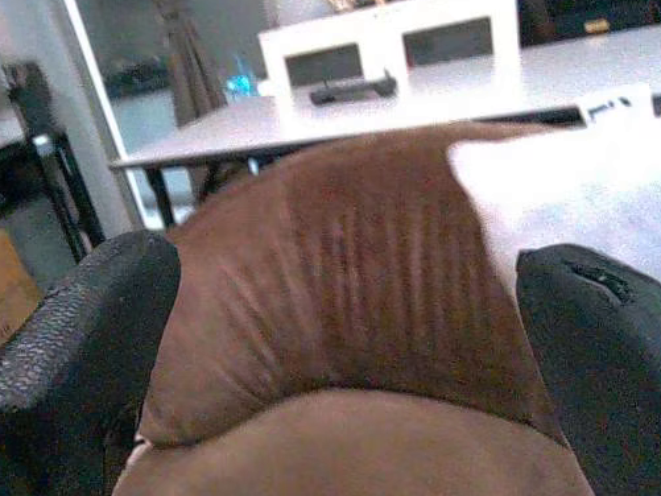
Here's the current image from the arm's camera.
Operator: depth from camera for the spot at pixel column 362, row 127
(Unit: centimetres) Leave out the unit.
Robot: 91.5
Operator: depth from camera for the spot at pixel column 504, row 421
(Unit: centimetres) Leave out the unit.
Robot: 71.5
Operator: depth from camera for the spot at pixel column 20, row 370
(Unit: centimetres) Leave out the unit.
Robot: 5.9
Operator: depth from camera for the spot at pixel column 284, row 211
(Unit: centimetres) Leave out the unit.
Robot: 80.5
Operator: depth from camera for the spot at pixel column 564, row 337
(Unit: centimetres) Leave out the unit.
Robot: 8.6
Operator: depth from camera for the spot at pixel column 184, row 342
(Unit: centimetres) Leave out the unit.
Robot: 74.8
